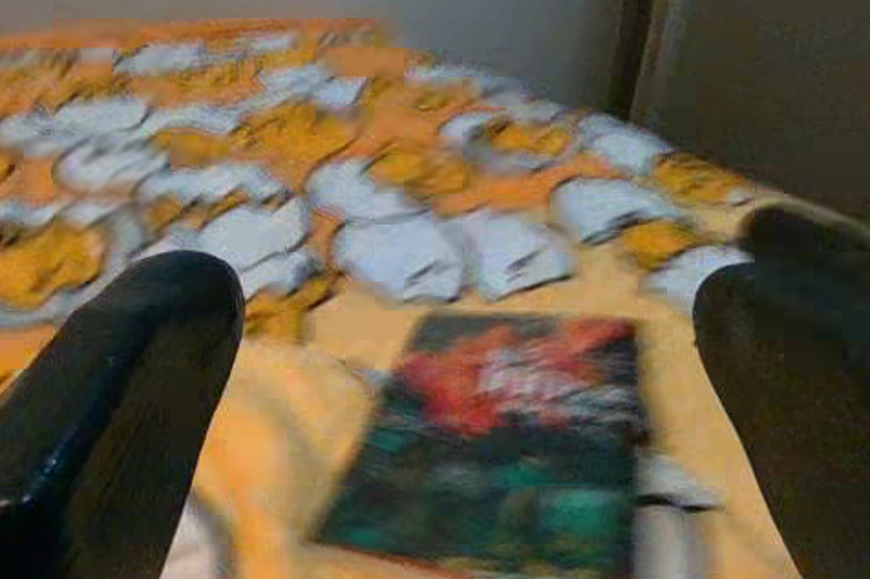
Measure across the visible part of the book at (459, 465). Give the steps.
Real size ≈ 13.4 cm
Endpoints: (353, 460), (634, 474)
Size in the image = √((634 − 353)² + (474 − 460)²) = 281 px
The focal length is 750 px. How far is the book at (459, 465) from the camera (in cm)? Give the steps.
Depth = focal length × real size / size in the image = 750 × 13.4 / 281 = 35.8 cm
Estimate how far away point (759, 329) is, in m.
0.089
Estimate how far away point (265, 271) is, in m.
0.542
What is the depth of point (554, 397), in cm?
40.1
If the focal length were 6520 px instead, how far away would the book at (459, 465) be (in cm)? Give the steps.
Depth = focal length × real size / size in the image = 6520 × 13.4 / 281 = 310.9 cm
